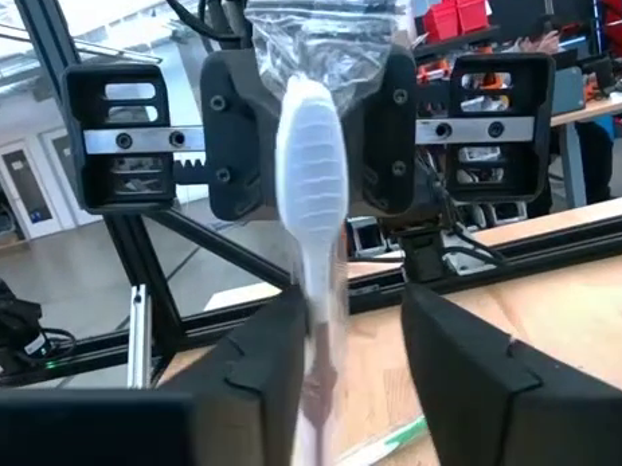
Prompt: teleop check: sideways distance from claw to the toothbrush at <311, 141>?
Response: left by 1.1 cm

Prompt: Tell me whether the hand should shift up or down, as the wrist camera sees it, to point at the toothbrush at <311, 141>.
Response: up

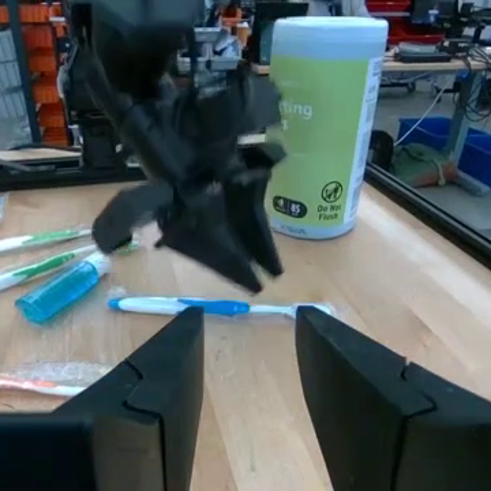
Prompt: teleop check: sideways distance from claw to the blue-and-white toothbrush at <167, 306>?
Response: left by 4.5 cm

